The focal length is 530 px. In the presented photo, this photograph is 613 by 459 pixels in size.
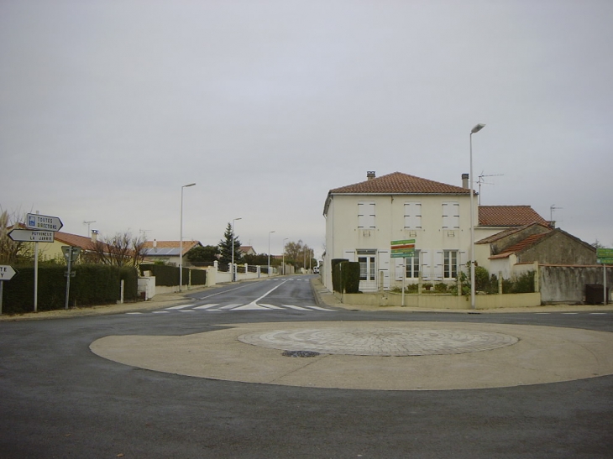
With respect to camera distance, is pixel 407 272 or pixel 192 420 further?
pixel 407 272

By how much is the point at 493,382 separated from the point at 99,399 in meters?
5.38

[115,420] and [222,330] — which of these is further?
[222,330]

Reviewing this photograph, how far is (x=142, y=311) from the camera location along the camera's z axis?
78.0 ft

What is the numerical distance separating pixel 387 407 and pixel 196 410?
88.5 inches

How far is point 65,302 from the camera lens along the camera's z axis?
72.9 feet

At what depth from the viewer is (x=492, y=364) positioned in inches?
352

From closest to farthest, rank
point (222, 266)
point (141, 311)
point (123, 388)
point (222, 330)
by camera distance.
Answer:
point (123, 388) → point (222, 330) → point (141, 311) → point (222, 266)

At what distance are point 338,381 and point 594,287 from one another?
22526 mm

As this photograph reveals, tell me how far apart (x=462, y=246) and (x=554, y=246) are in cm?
960

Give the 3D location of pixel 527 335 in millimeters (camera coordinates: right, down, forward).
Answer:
(5359, 2562, 12844)

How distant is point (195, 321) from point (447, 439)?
13519mm

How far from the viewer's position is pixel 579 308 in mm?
24547

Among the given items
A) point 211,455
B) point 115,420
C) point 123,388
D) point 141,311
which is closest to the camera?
point 211,455

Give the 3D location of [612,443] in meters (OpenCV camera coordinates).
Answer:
(2.85, 1.99, 4.93)

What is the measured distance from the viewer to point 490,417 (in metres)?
5.84

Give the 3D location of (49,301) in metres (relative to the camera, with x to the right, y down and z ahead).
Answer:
(-10.65, 2.99, 21.95)

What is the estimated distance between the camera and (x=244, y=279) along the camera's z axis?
7669 cm

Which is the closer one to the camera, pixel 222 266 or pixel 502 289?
pixel 502 289

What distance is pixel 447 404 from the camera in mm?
6434

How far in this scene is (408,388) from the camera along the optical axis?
7.36 metres

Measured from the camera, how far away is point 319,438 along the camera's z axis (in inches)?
201

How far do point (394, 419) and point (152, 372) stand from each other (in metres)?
4.30
